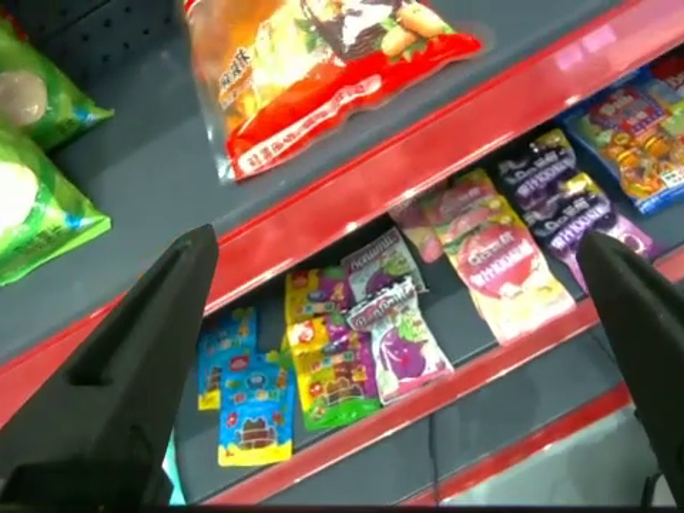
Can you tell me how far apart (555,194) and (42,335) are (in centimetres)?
62.9

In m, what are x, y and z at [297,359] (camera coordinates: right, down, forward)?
(-0.065, 0.152, 0.688)

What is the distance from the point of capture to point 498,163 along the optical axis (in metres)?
0.735

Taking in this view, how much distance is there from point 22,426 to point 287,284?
706 millimetres

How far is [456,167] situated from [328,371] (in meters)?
0.434

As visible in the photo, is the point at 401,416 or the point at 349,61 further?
the point at 401,416

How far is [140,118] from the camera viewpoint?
1.380 ft

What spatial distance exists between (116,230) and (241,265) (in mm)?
112

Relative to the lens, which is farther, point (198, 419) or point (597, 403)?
point (597, 403)

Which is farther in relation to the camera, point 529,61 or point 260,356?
point 260,356

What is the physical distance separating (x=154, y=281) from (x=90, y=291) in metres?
0.256

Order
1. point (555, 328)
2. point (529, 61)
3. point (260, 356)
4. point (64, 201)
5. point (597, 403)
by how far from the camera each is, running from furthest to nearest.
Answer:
1. point (597, 403)
2. point (260, 356)
3. point (555, 328)
4. point (64, 201)
5. point (529, 61)

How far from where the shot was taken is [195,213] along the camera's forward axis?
12.53 inches

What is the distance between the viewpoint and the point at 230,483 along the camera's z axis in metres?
0.639

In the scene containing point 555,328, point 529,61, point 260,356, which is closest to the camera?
point 529,61

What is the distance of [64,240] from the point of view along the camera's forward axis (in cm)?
35.6

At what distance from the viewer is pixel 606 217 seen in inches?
24.44

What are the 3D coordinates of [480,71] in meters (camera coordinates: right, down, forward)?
(0.084, -0.111, 0.281)

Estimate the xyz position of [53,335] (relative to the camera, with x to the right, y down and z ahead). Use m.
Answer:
(-0.191, 0.053, 0.319)

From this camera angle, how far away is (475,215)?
68.1 cm

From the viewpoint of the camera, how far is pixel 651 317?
95 mm

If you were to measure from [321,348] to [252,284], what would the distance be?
398 millimetres

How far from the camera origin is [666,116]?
0.640 meters
